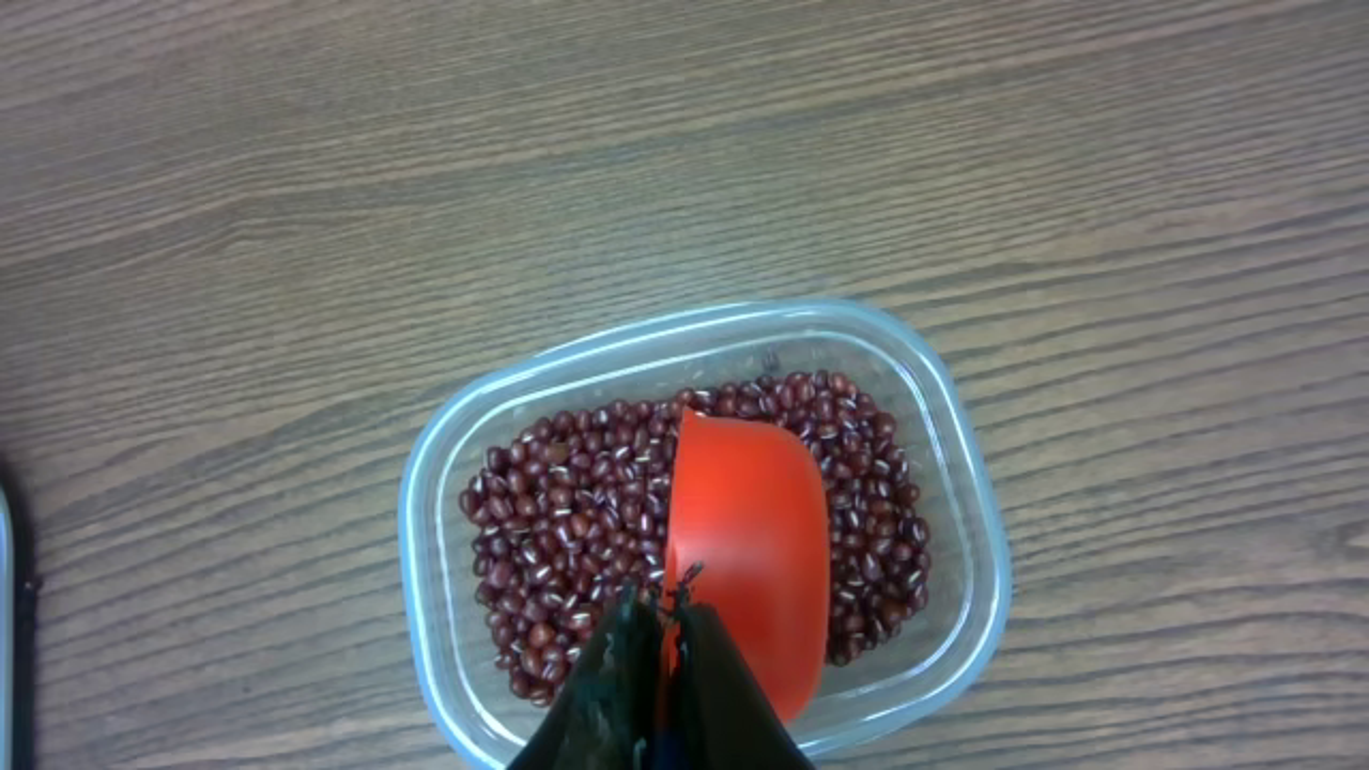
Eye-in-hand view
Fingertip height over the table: 160 mm
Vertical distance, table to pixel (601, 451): 43 mm
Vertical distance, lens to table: 260 mm
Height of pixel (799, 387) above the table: 40 mm
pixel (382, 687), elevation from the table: 0 mm
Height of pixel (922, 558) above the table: 44 mm
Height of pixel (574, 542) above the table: 46 mm
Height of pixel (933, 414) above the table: 68 mm
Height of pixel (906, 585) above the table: 42 mm
